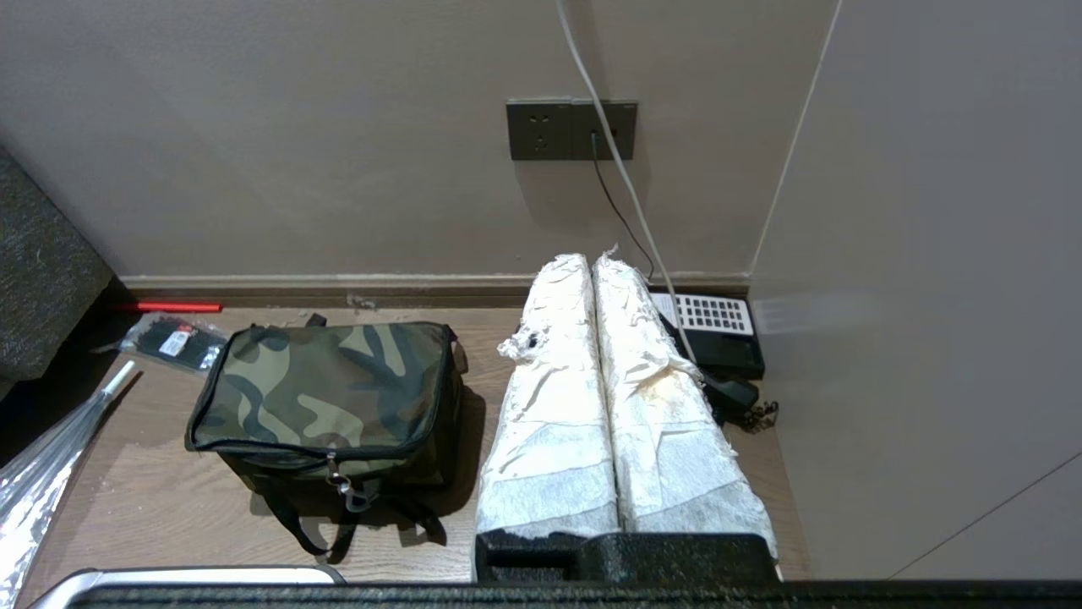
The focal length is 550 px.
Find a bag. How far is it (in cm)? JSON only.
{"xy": [325, 415], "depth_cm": 69.4}
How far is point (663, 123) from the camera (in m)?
0.75
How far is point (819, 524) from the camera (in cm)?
69.2
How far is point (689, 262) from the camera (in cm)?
94.8
